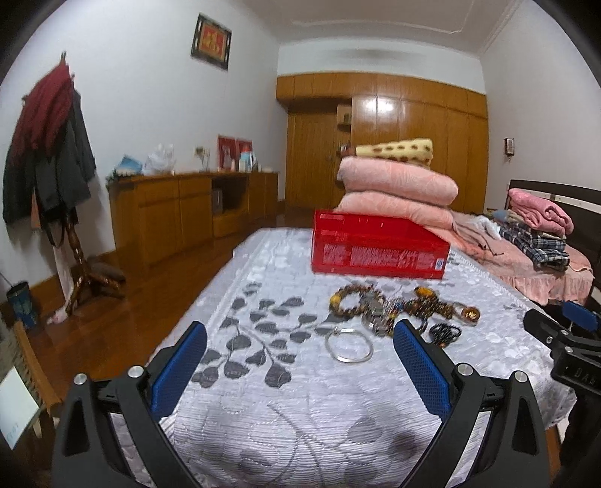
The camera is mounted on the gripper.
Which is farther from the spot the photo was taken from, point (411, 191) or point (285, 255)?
point (411, 191)
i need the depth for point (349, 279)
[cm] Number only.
35.6
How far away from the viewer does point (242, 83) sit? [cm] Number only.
242.1
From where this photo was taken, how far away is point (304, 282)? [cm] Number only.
34.1
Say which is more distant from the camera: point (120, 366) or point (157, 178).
point (157, 178)
